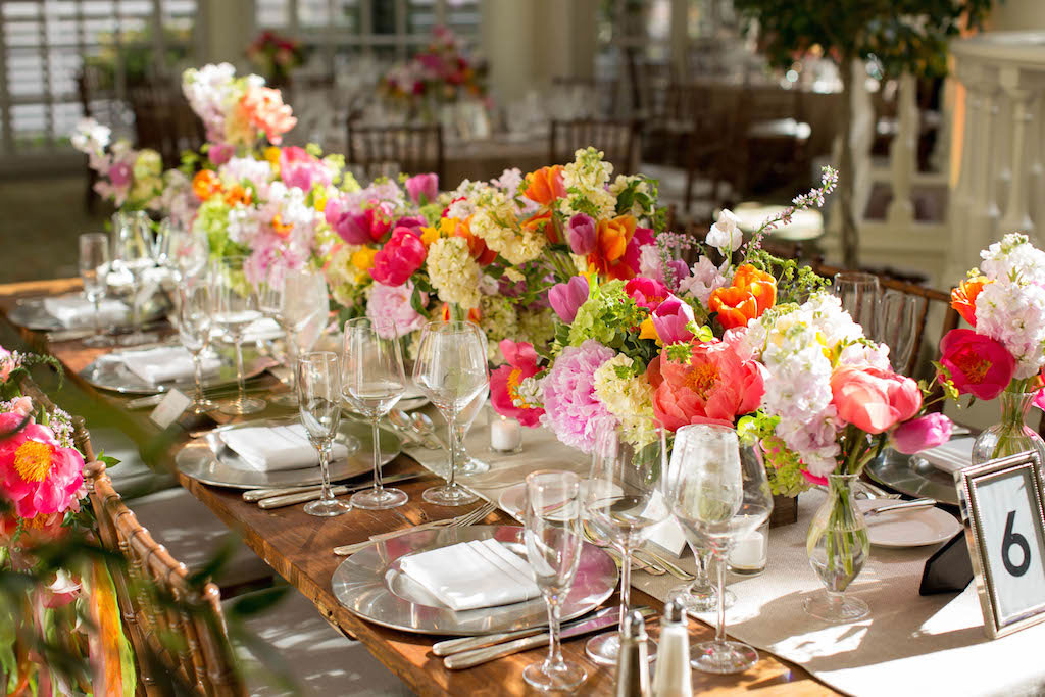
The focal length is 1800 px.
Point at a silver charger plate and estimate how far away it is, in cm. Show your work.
Pixel: (429, 613)
Endpoints: (331, 584), (614, 586)
Size in the image = √((614 - 331)² + (586 - 584)²) = 283 px
Actual size ≈ 31.1 cm
Depth = focal length · actual size / size in the image = 1800 · 31.1 / 283 = 197.8 cm
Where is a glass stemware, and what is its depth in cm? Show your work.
Pixel: (624, 502)
Endpoints: (605, 664), (635, 416)
Size in the image = √((635 - 605)² + (664 - 416)²) = 250 px
Actual size ≈ 25.5 cm
Depth = focal length · actual size / size in the image = 1800 · 25.5 / 250 = 183.6 cm
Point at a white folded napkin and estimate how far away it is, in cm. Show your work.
Pixel: (473, 575)
Endpoints: (400, 566), (536, 584)
Size in the image = √((536 - 400)² + (584 - 566)²) = 137 px
Actual size ≈ 15.1 cm
Depth = focal length · actual size / size in the image = 1800 · 15.1 / 137 = 198.4 cm
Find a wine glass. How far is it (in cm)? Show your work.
Pixel: (716, 517)
Endpoints: (710, 426), (728, 671)
Size in the image = √((728 - 710)² + (671 - 426)²) = 246 px
Actual size ≈ 24.8 cm
Depth = focal length · actual size / size in the image = 1800 · 24.8 / 246 = 181.5 cm
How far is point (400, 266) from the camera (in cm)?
256.1
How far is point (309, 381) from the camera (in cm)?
220.5
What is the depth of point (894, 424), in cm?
185.0
